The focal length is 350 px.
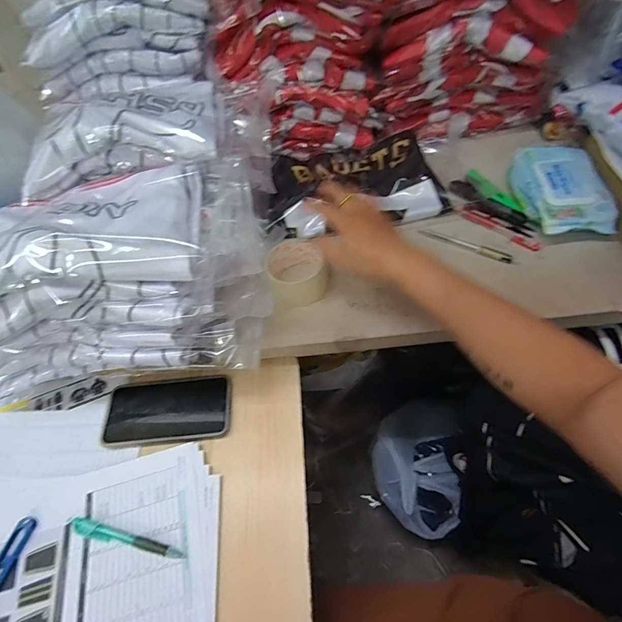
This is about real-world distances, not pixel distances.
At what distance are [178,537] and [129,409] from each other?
22.1 centimetres

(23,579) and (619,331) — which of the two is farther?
(619,331)

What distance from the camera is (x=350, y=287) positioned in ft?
1.595

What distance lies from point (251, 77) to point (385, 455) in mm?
784

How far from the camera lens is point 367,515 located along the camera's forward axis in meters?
0.964

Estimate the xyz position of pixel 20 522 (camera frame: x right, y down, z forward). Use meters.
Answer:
(-0.336, 0.243, 0.406)

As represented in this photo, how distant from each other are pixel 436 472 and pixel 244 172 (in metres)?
0.715

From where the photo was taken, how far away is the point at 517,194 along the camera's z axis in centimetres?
51.5

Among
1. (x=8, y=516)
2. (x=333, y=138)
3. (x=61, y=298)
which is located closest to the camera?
(x=61, y=298)

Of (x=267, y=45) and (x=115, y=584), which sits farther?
(x=267, y=45)

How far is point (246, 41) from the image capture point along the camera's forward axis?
20.35 inches

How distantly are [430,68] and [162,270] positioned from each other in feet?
1.679

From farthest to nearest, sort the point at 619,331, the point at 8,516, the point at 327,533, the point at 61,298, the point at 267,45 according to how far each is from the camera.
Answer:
1. the point at 327,533
2. the point at 267,45
3. the point at 619,331
4. the point at 8,516
5. the point at 61,298

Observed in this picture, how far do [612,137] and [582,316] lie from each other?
0.226m

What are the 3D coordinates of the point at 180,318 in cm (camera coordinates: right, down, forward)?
(-13.6, 0.8, 36.8)

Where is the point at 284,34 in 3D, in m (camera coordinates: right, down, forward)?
(-0.039, -0.403, 0.514)

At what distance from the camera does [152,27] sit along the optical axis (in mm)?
505

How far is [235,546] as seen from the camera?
0.386 metres

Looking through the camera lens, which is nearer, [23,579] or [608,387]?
[608,387]

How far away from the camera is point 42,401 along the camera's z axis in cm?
50.0

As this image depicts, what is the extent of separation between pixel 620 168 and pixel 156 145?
0.561 meters

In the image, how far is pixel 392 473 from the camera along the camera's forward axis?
2.586 ft

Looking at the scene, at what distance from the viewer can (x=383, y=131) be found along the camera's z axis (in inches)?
24.90
